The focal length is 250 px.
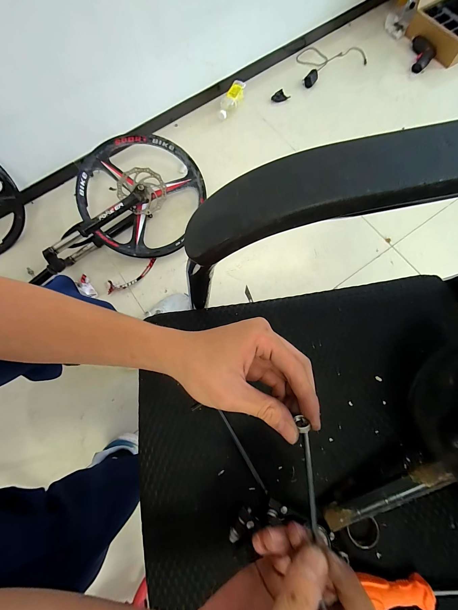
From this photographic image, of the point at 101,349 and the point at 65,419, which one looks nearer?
the point at 101,349

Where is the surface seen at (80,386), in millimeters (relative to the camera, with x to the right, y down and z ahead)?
(-438, 241, 748)

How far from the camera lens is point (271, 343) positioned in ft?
0.65

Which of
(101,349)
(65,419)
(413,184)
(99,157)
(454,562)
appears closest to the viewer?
(413,184)

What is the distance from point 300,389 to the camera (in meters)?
0.19

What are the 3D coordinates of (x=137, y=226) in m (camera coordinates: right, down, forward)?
(-0.297, -0.257, 0.825)

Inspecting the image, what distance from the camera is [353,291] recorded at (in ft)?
1.14

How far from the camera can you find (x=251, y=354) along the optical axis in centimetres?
20.1

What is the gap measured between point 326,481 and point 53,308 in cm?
33.6

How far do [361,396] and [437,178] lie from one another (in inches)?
9.71

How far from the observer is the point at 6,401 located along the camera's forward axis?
0.73 metres

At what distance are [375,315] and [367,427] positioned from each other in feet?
0.45

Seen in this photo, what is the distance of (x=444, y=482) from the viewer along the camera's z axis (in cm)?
24.0

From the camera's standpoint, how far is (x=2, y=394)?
0.73 meters

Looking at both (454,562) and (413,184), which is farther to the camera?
(454,562)

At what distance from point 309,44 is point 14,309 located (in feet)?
4.99

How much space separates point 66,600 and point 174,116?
127.5cm

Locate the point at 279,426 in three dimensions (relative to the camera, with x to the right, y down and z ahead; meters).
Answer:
(0.038, 0.092, 0.191)

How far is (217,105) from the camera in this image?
3.376 ft

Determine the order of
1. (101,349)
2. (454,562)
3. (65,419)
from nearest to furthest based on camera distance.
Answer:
(101,349) → (454,562) → (65,419)

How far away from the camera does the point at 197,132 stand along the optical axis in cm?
105.2

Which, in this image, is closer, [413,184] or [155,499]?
[413,184]

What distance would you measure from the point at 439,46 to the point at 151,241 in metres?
1.41
